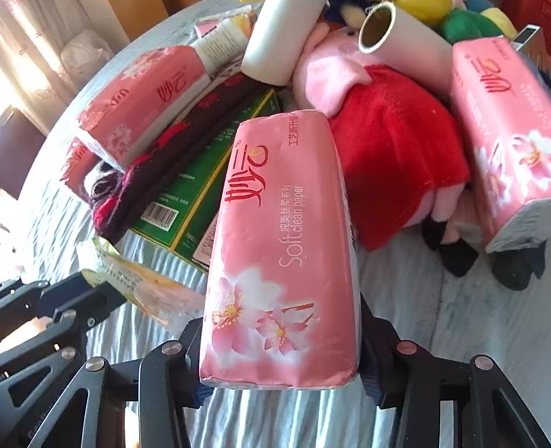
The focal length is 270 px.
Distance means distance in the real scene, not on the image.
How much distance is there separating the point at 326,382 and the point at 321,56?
195 mm

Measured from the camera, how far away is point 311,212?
83 millimetres

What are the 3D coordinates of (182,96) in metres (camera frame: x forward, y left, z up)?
(0.197, 0.077, 0.104)

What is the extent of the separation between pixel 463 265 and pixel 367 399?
4.49 inches

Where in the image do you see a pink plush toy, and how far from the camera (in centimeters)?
(382, 135), 12.8 centimeters

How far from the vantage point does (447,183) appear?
0.121 m

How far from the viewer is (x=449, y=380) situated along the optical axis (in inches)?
2.29

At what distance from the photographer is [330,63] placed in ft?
0.477

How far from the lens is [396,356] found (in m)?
0.069

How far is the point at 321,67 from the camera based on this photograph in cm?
15.1

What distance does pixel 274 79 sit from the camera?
0.624 ft

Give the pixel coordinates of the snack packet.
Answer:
[136,280]

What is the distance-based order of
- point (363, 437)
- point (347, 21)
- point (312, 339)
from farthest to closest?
point (347, 21) > point (363, 437) > point (312, 339)

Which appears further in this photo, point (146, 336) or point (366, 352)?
point (146, 336)

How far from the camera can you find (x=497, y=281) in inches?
5.97

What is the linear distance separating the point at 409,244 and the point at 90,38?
145.4cm

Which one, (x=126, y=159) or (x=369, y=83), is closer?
(x=369, y=83)

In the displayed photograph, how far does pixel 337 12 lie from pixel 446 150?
144 mm

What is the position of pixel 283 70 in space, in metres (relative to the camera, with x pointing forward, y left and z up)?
(0.185, -0.005, 0.118)
